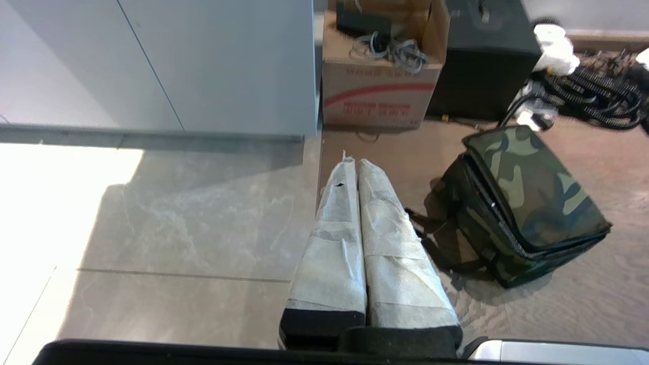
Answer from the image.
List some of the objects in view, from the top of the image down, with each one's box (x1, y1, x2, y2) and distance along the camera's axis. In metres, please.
cardboard box: [322, 0, 449, 129], 0.864 m
black box: [427, 0, 542, 121], 0.804 m
white cabinet: [120, 0, 317, 135], 0.644 m
white cabinet: [0, 0, 182, 131], 0.651 m
black power adapter: [336, 2, 392, 38], 0.824 m
white plastic bag: [533, 24, 580, 76], 0.987 m
gray cable: [352, 31, 428, 74], 0.801 m
black braided cable: [498, 66, 647, 130], 1.010 m
camouflage bag: [434, 126, 611, 287], 0.649 m

